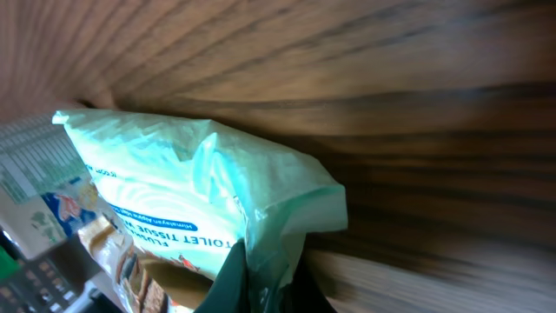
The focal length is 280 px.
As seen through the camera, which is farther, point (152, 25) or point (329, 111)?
point (152, 25)

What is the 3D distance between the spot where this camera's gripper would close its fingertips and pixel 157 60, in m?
0.080

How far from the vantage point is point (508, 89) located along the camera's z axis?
4.8 cm

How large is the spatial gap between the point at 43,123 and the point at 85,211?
0.044m

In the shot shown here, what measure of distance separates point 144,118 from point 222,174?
1.58 inches

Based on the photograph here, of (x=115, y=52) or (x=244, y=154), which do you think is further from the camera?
(x=115, y=52)

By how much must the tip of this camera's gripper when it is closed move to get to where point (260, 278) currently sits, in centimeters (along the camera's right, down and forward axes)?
(-0.4, -0.3, -2.1)

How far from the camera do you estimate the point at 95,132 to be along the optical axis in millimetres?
95

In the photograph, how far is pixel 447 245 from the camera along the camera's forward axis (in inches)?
2.68

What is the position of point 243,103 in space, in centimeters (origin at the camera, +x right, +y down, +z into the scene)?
(-1.0, -1.5, 8.5)

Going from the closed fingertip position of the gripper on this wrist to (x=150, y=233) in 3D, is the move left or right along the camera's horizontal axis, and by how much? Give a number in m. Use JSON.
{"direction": "left", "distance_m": 0.044}

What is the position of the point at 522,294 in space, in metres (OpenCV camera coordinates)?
(0.056, 0.031, 0.063)

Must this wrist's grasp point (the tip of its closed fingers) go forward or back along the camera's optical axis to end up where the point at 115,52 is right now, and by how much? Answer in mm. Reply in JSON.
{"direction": "forward", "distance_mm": 18}

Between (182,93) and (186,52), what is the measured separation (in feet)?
0.051

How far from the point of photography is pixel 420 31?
0.051 meters

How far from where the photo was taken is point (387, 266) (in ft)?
0.271

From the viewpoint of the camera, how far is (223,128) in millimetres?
87

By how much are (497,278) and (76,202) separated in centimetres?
15.6

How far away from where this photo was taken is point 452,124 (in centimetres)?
5.5

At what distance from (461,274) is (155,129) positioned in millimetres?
94

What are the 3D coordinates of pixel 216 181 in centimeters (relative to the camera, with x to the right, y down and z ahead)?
(-1.6, 0.7, 7.8)

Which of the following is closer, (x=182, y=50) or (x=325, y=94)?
(x=325, y=94)

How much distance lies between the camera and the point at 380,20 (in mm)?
54

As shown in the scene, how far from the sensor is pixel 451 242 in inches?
2.65

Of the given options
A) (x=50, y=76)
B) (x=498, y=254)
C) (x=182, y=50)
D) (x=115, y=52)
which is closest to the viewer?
(x=498, y=254)

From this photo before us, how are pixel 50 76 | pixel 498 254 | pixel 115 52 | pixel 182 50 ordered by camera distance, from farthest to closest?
pixel 50 76, pixel 115 52, pixel 182 50, pixel 498 254

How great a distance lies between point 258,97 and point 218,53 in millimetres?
18
